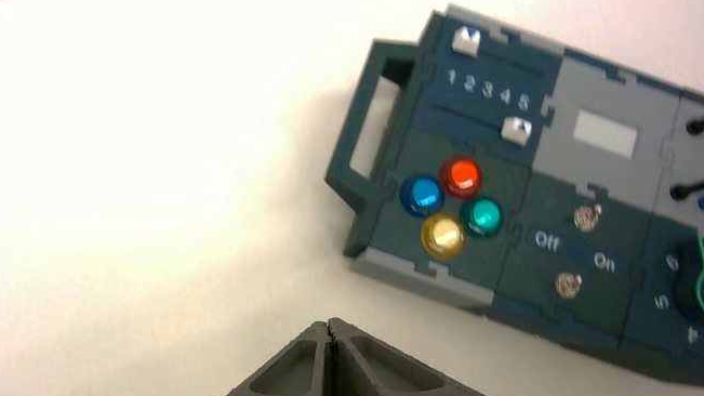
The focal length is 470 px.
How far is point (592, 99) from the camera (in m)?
0.36
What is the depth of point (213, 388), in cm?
40.6
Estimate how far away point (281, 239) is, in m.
0.42
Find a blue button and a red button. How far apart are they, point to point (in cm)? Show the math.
Blue button: pixel (421, 190), depth ≈ 33.8 cm
Red button: pixel (459, 174), depth ≈ 34.2 cm
Gap in the image plane ≈ 3.1 cm
Depth gap = 34.2 − 33.8 = 0.4 cm
Straight-line distance = √(gap in the image plane² + depth gap²) = √(3.1² + 0.4²) = 3.1 cm
